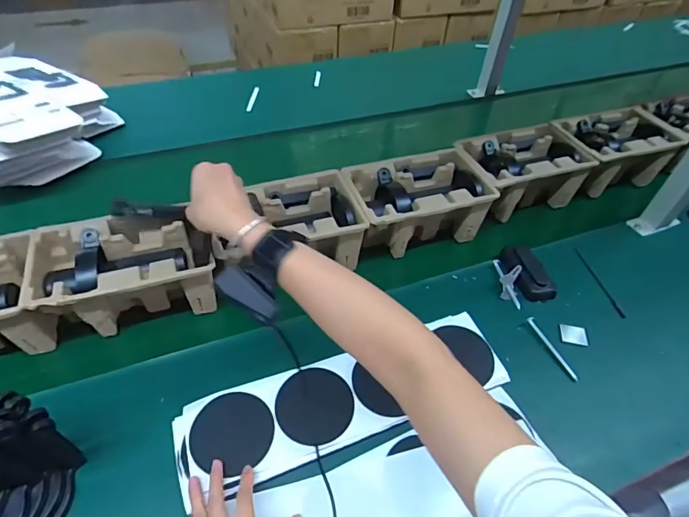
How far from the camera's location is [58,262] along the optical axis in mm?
586

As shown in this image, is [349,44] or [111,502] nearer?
[111,502]

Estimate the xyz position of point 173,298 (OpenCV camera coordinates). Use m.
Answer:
(-0.250, 0.058, 0.617)

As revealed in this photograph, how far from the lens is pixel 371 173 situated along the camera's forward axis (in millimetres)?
719

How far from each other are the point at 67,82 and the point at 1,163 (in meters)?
0.30

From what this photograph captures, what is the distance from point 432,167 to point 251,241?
424mm

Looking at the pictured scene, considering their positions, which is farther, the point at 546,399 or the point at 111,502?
the point at 546,399

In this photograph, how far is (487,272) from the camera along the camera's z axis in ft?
2.24

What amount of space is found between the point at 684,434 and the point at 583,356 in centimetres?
14.1

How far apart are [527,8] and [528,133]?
166.4cm

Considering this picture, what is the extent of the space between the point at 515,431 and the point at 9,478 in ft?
1.54

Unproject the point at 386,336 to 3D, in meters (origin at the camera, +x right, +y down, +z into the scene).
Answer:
(0.035, 0.066, 0.356)

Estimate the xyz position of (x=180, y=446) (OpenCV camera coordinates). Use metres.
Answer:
(-0.188, 0.214, 0.483)

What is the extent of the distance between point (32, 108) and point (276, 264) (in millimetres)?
738

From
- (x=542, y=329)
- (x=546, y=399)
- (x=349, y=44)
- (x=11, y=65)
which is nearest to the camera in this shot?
(x=546, y=399)

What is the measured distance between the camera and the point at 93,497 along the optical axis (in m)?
0.45

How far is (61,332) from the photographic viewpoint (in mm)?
595

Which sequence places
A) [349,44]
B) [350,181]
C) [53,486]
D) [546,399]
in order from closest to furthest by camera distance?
[53,486] → [546,399] → [350,181] → [349,44]

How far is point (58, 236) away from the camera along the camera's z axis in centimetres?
57.9

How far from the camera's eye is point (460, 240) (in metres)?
0.74

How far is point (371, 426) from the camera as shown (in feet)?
1.64

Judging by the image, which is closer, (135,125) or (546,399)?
(546,399)

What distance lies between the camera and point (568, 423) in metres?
0.54
